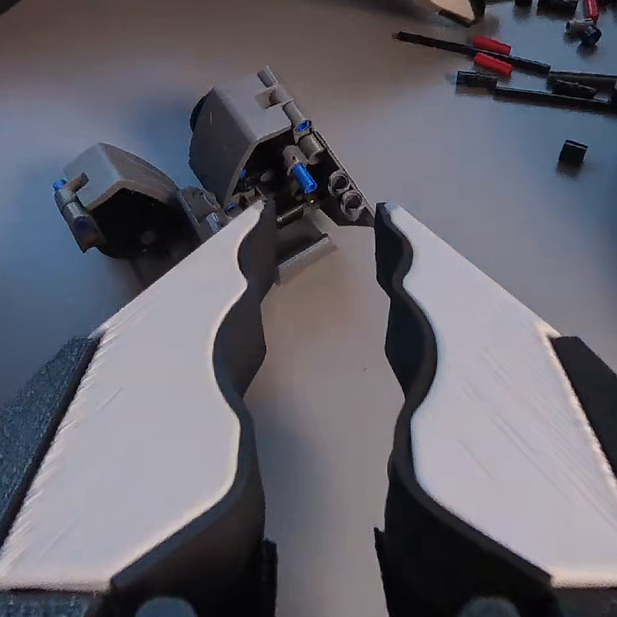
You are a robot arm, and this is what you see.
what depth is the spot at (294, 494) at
7.3 in
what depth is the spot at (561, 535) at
2.7 in
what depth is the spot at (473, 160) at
9.0 in
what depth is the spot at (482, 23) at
10.2 in
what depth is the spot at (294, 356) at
8.1 in
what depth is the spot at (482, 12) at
10.2 in
